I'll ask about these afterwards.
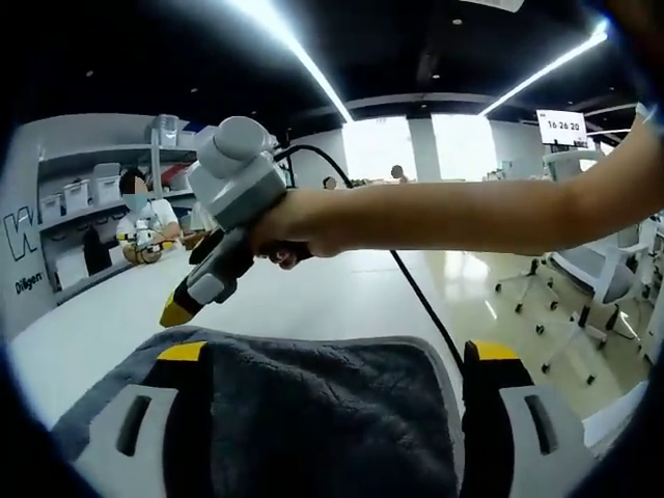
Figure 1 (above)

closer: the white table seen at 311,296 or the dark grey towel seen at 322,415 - the dark grey towel
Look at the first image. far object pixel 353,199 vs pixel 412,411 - pixel 353,199
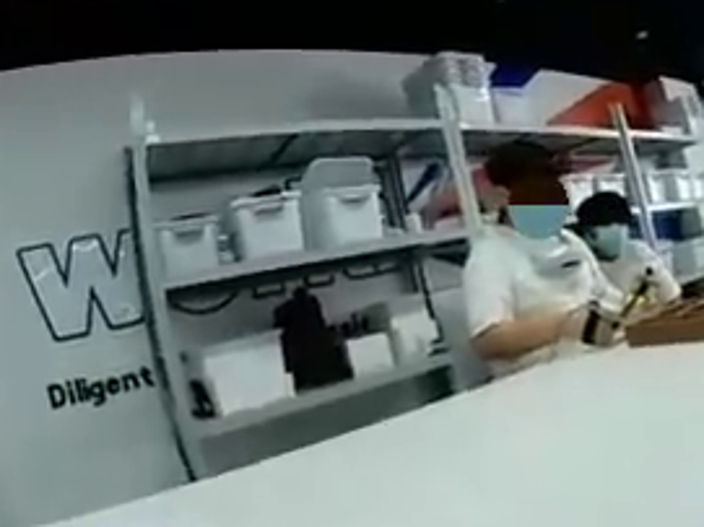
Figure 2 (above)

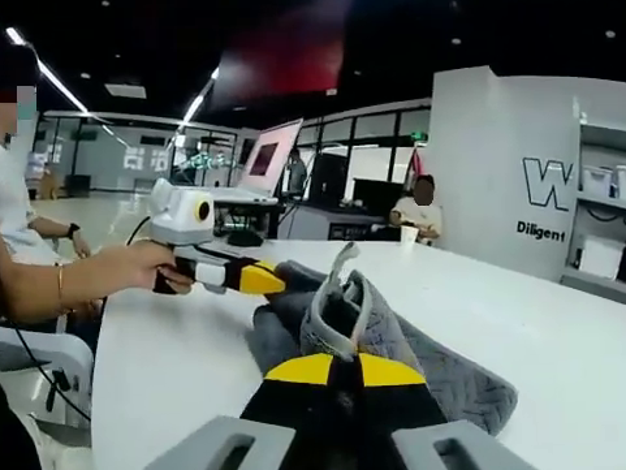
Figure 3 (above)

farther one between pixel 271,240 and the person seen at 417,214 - the person seen at 417,214
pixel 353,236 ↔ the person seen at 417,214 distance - 65.2cm
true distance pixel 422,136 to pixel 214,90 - 344.0cm
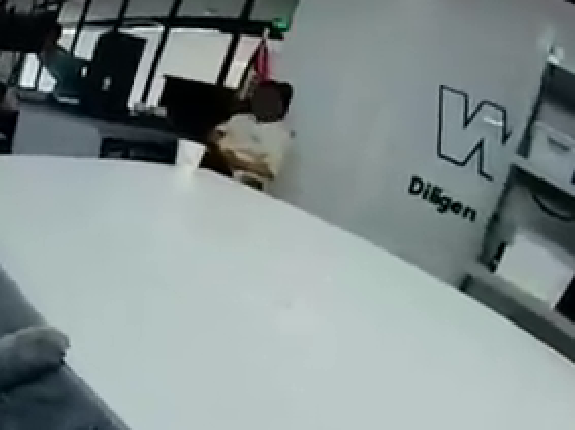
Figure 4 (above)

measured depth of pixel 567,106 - 212.0cm
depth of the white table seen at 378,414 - 30.4cm
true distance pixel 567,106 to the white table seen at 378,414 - 257.4cm
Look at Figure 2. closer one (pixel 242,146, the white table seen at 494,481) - the white table seen at 494,481
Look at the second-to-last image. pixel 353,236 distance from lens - 266.0cm
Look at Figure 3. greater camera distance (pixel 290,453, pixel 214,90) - pixel 214,90
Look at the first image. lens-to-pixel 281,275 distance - 38.3cm
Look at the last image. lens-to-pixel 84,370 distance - 23.3cm
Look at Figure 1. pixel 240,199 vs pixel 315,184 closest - pixel 240,199
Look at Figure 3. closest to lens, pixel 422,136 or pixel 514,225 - pixel 514,225
